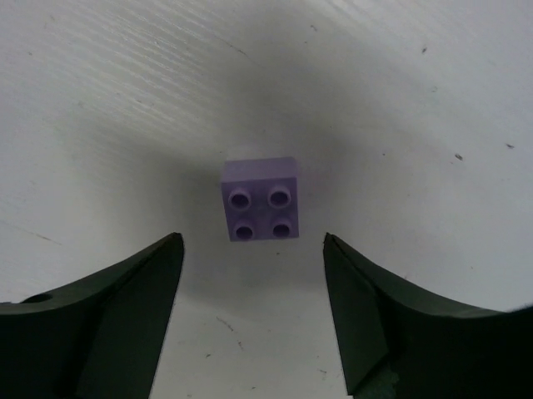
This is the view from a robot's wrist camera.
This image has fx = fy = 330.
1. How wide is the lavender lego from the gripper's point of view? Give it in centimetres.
3.0
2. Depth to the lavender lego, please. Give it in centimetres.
13.4
